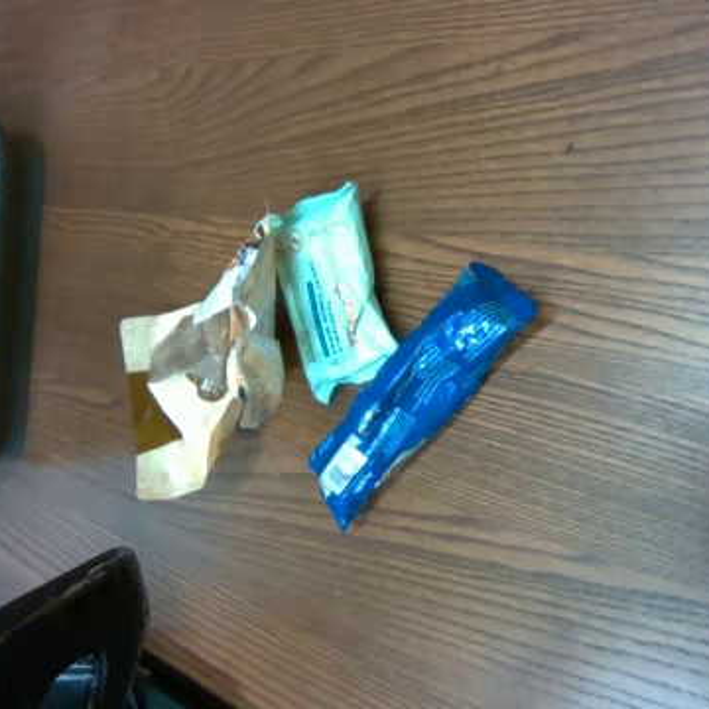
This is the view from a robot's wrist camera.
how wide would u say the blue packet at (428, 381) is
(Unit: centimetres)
4.7 centimetres.
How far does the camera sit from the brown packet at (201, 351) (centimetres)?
41.7 centimetres.
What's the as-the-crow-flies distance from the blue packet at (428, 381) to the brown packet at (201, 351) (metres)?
0.163 metres.
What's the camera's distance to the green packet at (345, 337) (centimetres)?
40.1 centimetres.
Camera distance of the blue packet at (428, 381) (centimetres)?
35.4 centimetres.
